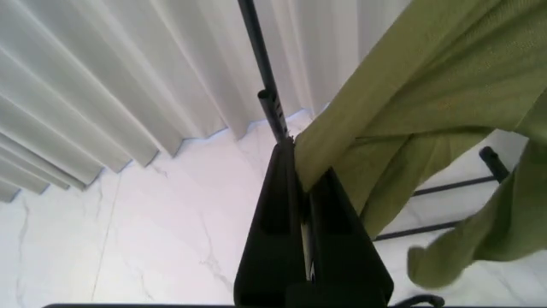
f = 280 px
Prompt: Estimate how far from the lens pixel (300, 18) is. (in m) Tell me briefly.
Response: Pixel (300, 18) lies at roughly 0.99 m from the camera.

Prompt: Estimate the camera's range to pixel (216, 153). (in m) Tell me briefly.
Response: Pixel (216, 153) is at a depth of 1.40 m.

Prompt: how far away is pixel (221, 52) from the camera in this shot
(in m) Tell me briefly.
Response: Along the camera's viewing axis, pixel (221, 52) is 1.10 m out.

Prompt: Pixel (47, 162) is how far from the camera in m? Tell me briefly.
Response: In this image, the depth of pixel (47, 162) is roughly 1.32 m.

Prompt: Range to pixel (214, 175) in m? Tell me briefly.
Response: Looking through the camera, pixel (214, 175) is about 1.33 m away.

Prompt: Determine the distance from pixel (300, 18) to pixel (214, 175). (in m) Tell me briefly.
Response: The segment joining pixel (300, 18) and pixel (214, 175) has a length of 0.78 m.

